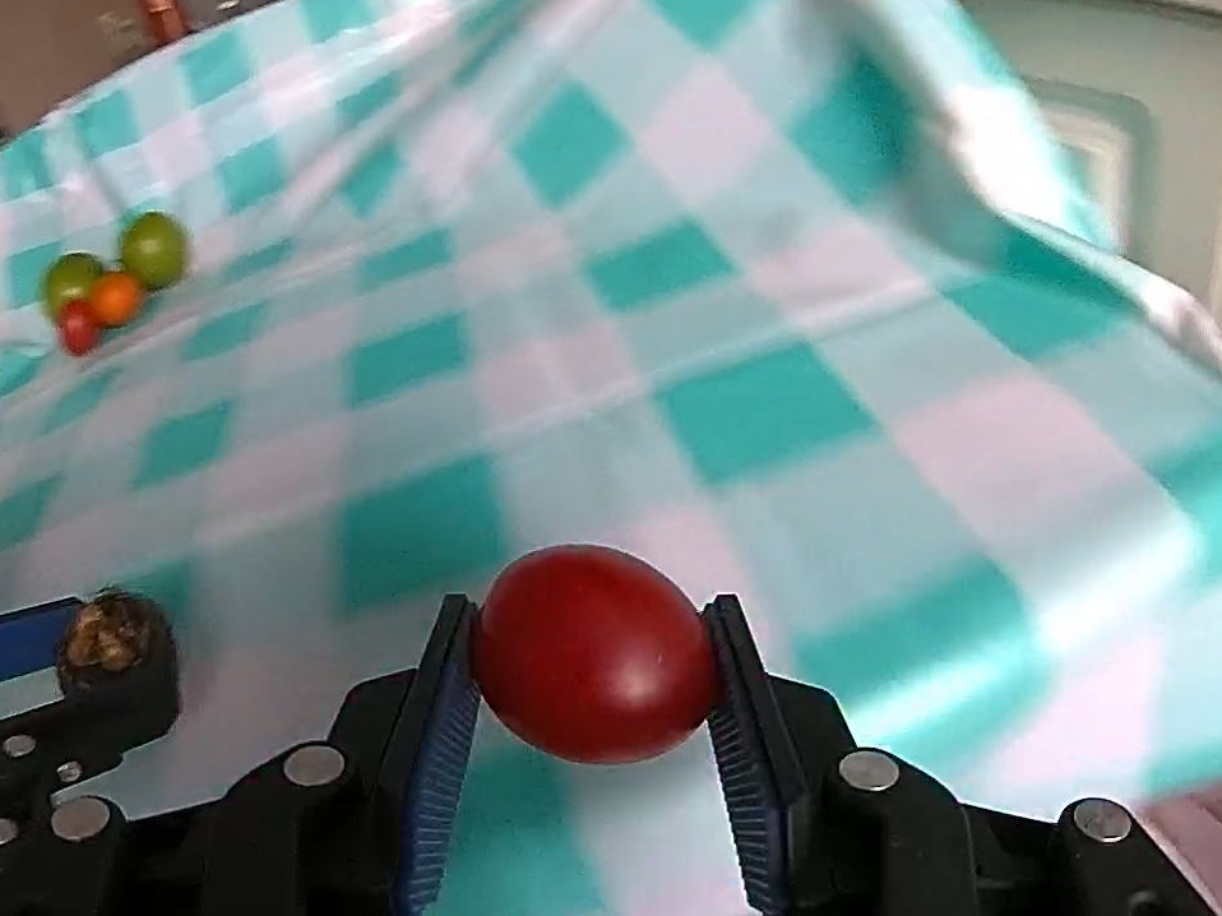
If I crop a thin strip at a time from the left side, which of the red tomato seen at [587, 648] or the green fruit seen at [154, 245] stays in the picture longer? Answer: the red tomato
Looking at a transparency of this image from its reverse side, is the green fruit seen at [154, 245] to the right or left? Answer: right
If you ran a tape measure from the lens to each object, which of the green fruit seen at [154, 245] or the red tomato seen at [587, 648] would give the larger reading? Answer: the green fruit
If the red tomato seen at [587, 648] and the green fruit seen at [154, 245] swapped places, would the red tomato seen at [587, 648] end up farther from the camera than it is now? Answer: yes
